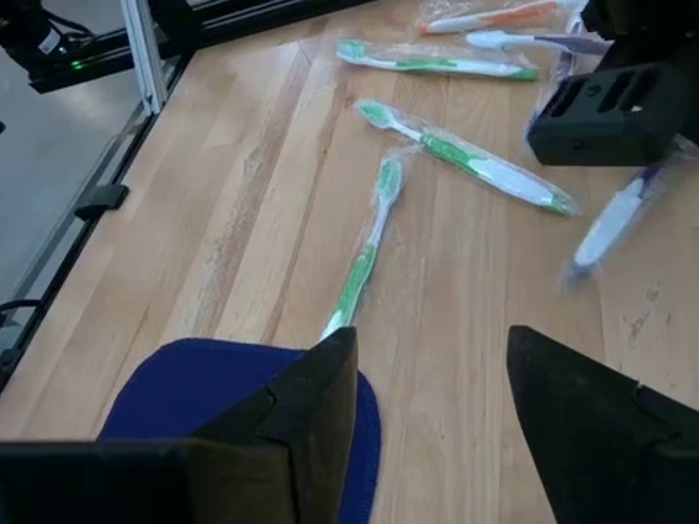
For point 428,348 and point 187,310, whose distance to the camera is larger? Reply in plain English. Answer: As for point 428,348 and point 187,310, the farther away is point 187,310.
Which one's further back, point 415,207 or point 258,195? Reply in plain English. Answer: Measured from the camera, the farther of point 415,207 and point 258,195 is point 258,195.
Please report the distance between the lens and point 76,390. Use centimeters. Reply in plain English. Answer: From the lens, point 76,390 is about 34.0 cm away.
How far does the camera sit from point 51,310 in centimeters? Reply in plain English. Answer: The camera is separated from point 51,310 by 40.4 cm.
